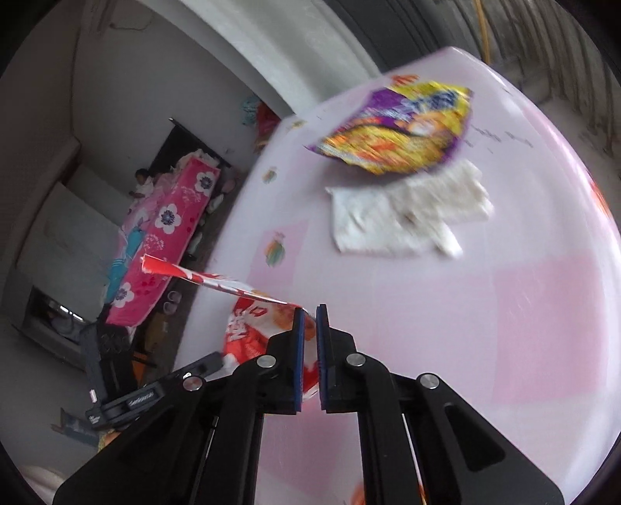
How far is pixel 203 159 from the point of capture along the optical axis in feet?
6.763

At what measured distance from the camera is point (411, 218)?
0.185m

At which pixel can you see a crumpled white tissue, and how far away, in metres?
(403, 213), 0.187 metres

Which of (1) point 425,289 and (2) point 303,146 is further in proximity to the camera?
(2) point 303,146

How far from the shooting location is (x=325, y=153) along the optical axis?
0.804 feet

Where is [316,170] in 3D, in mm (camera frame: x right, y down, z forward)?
(13, -136, 355)

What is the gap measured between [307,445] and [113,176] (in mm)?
4593

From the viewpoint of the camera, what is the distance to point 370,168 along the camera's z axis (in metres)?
0.221

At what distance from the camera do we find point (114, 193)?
3102 millimetres

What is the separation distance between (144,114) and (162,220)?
1274 mm

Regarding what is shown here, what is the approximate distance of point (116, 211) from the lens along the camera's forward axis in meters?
3.132

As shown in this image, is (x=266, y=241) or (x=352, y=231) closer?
(x=352, y=231)

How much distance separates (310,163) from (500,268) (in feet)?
1.077

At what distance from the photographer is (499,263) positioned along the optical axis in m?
0.129

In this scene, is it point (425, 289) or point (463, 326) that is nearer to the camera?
point (463, 326)

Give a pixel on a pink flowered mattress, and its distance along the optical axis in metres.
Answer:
(162,233), 1.771 metres

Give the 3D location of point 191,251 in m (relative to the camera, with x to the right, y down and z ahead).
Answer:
(-1.090, -0.058, 2.047)

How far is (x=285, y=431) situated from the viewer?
0.550ft

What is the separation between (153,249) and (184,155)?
1122 mm
